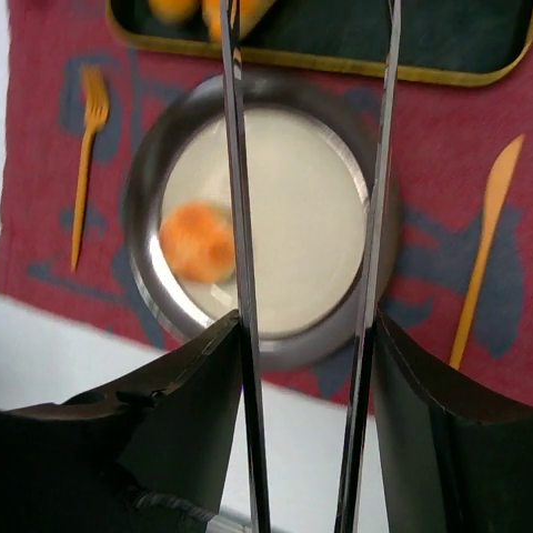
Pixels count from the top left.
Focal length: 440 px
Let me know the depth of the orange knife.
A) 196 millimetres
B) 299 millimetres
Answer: B) 299 millimetres
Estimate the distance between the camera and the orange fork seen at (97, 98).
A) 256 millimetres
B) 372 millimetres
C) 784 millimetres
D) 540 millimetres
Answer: B) 372 millimetres
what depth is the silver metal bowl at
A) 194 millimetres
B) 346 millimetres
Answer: B) 346 millimetres
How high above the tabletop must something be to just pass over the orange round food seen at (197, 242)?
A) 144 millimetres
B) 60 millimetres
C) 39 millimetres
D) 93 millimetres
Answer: C) 39 millimetres
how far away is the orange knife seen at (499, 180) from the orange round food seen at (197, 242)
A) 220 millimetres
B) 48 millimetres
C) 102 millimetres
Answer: A) 220 millimetres
